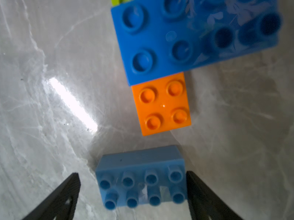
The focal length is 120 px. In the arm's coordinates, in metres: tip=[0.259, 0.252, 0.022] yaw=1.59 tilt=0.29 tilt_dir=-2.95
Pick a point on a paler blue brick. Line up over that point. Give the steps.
Paler blue brick: pixel (141, 183)
Where the gripper would land: (130, 179)
Gap right in the picture ≈ 0.008 m
Gap up in the picture ≈ 0.004 m
Picture right, in the arm's axes = (cos(yaw), sin(yaw)) = (cos(1.59), sin(1.59)) = (-0.019, 1.000)
Picture up, in the arm's axes = (-sin(yaw), cos(yaw)) = (-1.000, -0.019)
Move = gap right * picture right + gap up * picture up = 0.008 * (-0.019, 1.000) + 0.004 * (-1.000, -0.019) = (-0.004, 0.008) m
Target = tip + move = (0.259, 0.252) + (-0.004, 0.008) = (0.255, 0.260) m
Length of the move = sqrt((-0.004)^2 + 0.008^2) = 0.009 m
Already lined up (within 0.02 m)? 0.009 < 0.02, so yes
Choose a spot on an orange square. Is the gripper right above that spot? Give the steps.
Orange square: pixel (161, 104)
Where the gripper would land: (130, 179)
Gap right in the picture ≈ 0.020 m
Gap up in the picture ≈ 0.056 m
Picture right, in the arm's axes = (cos(yaw), sin(yaw)) = (cos(1.59), sin(1.59)) = (-0.019, 1.000)
Picture up, in the arm's axes = (-sin(yaw), cos(yaw)) = (-1.000, -0.019)
Move = gap right * picture right + gap up * picture up = 0.020 * (-0.019, 1.000) + 0.056 * (-1.000, -0.019) = (-0.056, 0.019) m
Target = tip + move = (0.259, 0.252) + (-0.056, 0.019) = (0.203, 0.271) m
Length of the move = sqrt((-0.056)^2 + 0.019^2) = 0.059 m
Lined up (within 0.02 m)? 0.059 >= 0.02, so no
